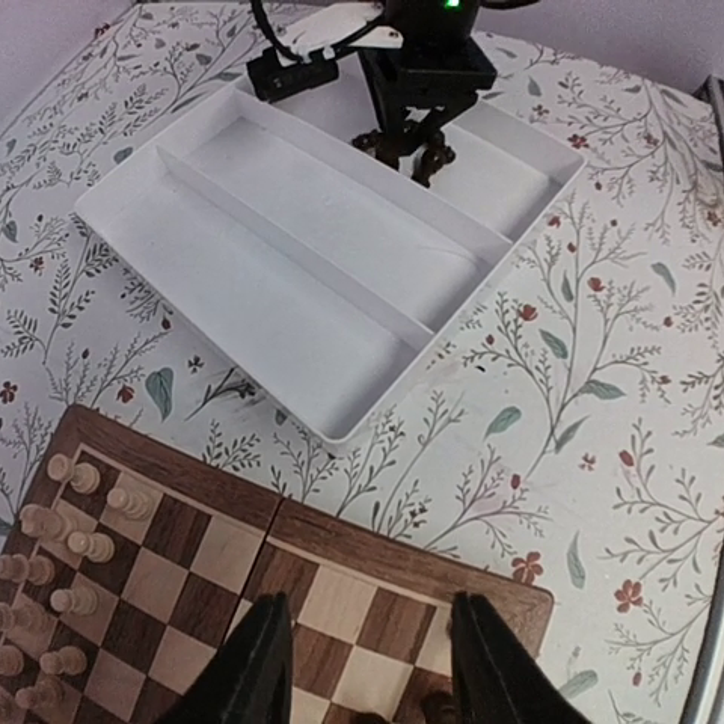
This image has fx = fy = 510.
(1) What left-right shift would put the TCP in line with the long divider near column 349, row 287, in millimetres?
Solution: left: 14 mm
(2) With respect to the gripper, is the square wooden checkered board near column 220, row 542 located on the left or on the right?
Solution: left
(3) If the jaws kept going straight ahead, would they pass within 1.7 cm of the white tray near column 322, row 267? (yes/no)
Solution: no
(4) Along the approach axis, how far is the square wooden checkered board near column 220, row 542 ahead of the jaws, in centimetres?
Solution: 11.0 cm
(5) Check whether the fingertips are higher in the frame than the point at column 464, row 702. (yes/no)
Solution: yes
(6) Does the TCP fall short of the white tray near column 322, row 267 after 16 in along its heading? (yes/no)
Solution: no
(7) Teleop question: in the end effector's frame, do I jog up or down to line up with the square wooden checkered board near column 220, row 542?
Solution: down
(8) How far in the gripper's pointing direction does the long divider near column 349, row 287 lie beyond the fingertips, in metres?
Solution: 0.227 m
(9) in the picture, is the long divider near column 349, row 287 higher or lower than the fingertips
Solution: higher
